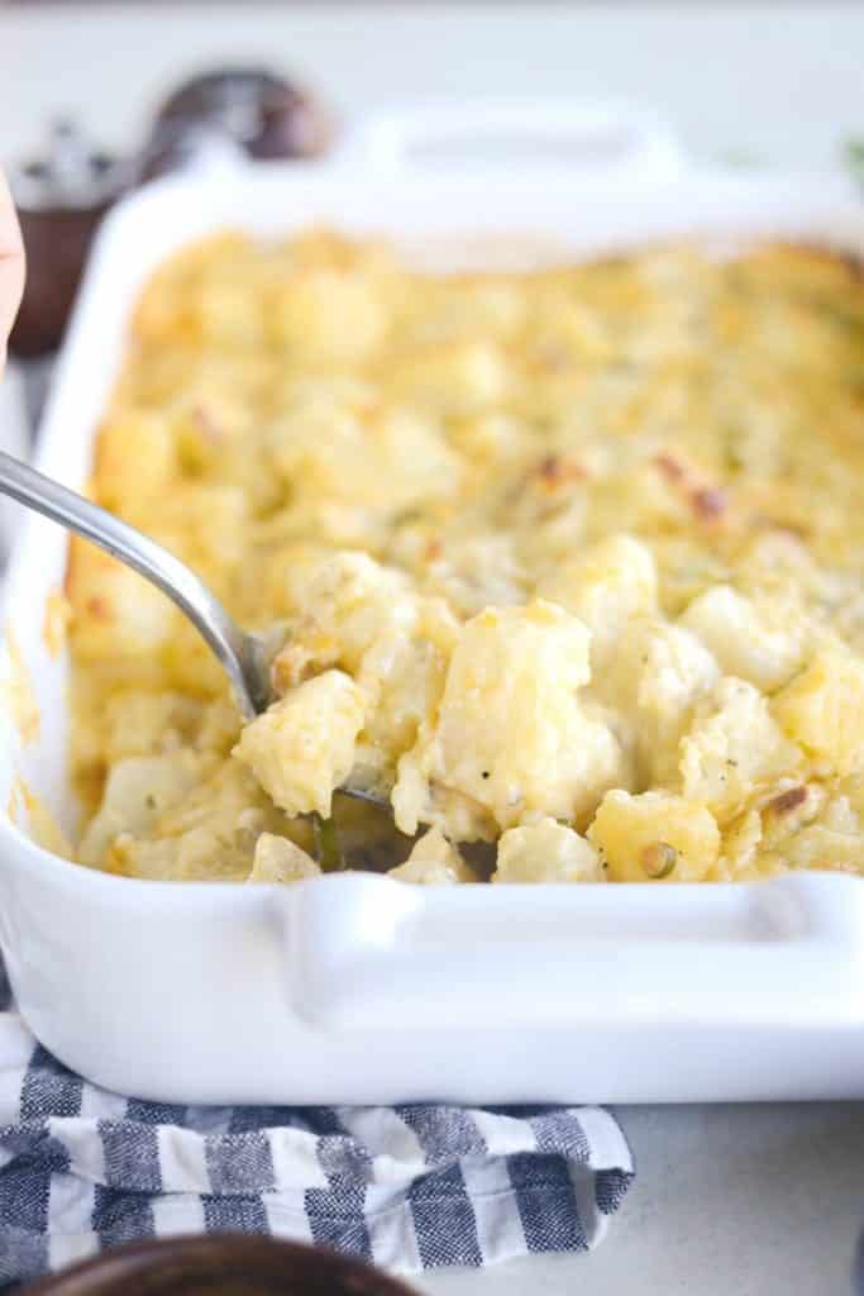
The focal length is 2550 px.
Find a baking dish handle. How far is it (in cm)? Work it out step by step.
Pixel: (515, 138)
Opposite edges: (345, 138), (676, 138)
Span in pixels = 676 − 345 = 331 px
Real span ≈ 9.8 cm
Depth = focal length × real span ÷ span in pixels = 2550 × 9.8 ÷ 331 = 75.5 cm
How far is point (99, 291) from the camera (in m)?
0.647
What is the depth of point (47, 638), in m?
0.556
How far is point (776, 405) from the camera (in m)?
0.640
